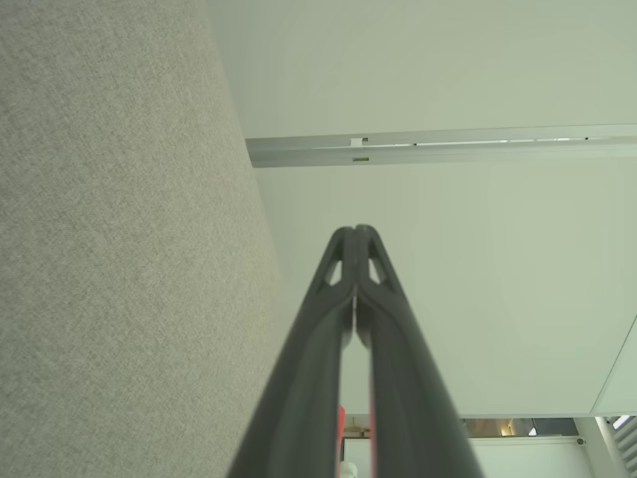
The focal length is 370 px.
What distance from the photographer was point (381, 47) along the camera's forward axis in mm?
610

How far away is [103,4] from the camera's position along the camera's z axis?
0.191 m

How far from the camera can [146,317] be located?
0.233m

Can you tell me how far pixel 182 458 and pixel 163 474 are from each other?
22 millimetres

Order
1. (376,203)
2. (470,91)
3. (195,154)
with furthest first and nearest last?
1. (376,203)
2. (470,91)
3. (195,154)

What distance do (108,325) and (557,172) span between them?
30.80 inches

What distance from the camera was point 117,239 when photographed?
208mm

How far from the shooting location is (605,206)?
71.6cm

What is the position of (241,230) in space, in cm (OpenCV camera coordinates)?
(-7.9, -0.9, 38.8)

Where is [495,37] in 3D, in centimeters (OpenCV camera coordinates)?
(28.9, -33.0, 56.1)

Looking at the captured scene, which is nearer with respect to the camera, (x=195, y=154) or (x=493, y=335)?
(x=195, y=154)

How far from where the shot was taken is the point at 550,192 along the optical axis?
719 mm

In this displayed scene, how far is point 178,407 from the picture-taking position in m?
0.269

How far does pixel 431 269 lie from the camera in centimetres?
88.7

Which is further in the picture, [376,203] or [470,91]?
[376,203]

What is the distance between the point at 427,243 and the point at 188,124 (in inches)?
26.49

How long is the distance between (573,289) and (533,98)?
507 mm

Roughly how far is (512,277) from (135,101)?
0.884 meters

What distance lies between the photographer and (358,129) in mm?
721

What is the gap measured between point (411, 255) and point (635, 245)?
19.49 inches

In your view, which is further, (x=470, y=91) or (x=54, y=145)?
(x=470, y=91)

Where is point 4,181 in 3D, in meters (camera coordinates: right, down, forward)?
(-0.123, -0.023, 0.146)

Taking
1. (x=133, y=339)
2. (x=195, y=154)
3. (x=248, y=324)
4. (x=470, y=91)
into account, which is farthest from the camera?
(x=470, y=91)
